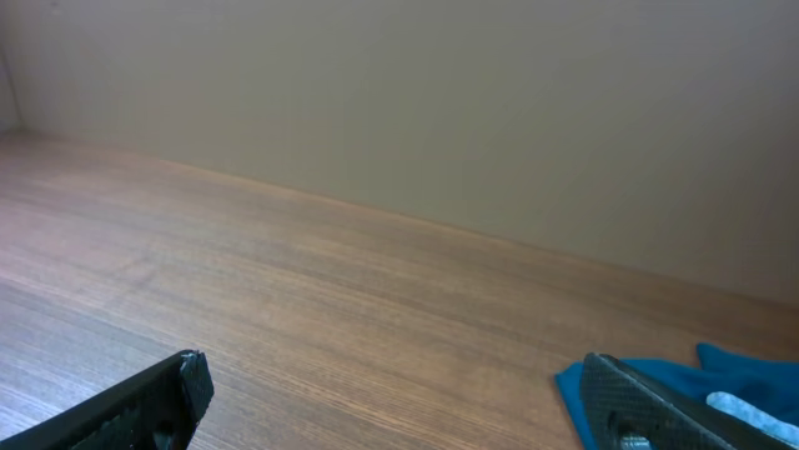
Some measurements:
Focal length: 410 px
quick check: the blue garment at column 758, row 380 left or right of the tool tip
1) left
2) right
2) right
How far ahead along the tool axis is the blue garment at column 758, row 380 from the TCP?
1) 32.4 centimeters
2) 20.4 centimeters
2) 20.4 centimeters
